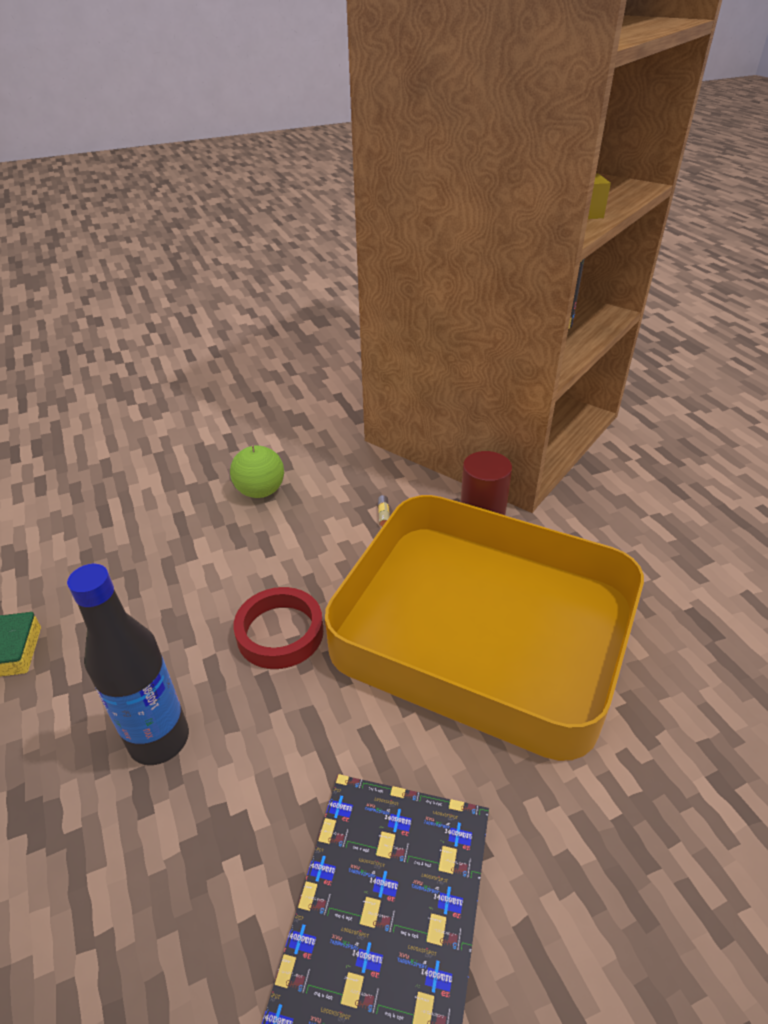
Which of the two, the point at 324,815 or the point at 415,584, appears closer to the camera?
the point at 324,815

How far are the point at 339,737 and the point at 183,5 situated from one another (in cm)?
257.7

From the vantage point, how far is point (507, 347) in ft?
2.611

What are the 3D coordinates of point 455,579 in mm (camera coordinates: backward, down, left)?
(-822, 82, -87)

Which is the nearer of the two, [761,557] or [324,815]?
[324,815]

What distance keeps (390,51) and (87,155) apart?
2128 mm

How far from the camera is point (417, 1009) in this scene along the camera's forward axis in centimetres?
49.3

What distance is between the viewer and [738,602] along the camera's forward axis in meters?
0.792

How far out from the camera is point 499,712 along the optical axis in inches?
25.12

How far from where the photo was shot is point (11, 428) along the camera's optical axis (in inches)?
42.89

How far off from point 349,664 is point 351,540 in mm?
213

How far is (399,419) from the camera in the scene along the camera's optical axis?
3.198 feet

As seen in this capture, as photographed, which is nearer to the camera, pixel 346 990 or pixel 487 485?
pixel 346 990

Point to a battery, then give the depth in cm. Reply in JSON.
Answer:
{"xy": [383, 509], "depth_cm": 90.5}

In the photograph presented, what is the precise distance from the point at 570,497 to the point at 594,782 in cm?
41.7

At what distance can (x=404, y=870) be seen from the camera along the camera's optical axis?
565 mm

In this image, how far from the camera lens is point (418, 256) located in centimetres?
80.3

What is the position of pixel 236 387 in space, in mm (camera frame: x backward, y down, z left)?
(-1175, -216, 256)
